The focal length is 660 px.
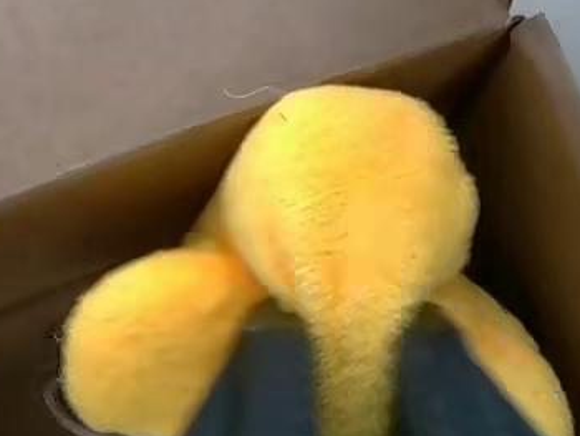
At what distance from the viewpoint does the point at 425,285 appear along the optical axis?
86 mm

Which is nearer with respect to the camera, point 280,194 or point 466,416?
point 466,416

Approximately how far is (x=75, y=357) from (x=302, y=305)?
0.035 m

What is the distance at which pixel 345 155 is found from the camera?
0.090m

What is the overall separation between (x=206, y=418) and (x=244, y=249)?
0.095 feet

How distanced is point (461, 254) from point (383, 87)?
3.2 cm

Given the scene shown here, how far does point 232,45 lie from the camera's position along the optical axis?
0.105 m

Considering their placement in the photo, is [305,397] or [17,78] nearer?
[305,397]

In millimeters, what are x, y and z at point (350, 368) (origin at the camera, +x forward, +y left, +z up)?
(79, -7, -19)

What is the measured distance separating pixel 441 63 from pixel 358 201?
3.6 centimetres

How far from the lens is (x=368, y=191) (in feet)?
0.289

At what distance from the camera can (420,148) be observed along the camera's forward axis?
0.093 meters

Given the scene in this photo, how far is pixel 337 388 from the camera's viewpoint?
3.10 inches

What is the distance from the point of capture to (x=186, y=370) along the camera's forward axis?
0.090 m

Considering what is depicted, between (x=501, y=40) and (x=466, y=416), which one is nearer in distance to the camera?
(x=466, y=416)

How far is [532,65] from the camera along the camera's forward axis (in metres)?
0.112

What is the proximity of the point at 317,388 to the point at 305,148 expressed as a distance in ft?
0.106

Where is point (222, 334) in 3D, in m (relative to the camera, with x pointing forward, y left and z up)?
(0.090, 0.009, -0.016)

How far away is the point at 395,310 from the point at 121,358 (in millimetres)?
38

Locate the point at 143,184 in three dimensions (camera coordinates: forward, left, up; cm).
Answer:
(11.3, 2.5, 0.6)

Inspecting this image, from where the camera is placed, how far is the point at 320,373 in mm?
79
